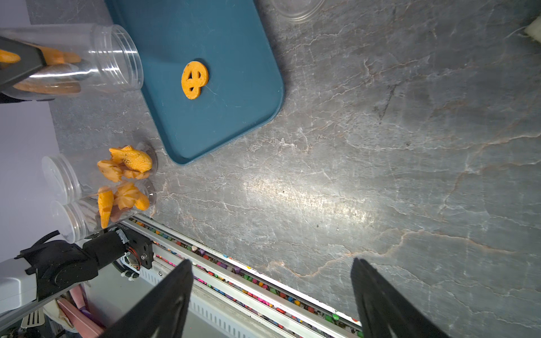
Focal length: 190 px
Determine where the jar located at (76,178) lies with respect to the gripper's fingertips, reporting x, y, z in centimeters with camera axes x right, y down, z forward.

(-25.9, -3.3, 15.5)

Using camera axes x right, y down, z forward, what displacement in centimeters would take the gripper's fingertips to the lid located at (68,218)?

(-28.2, 2.0, 16.7)

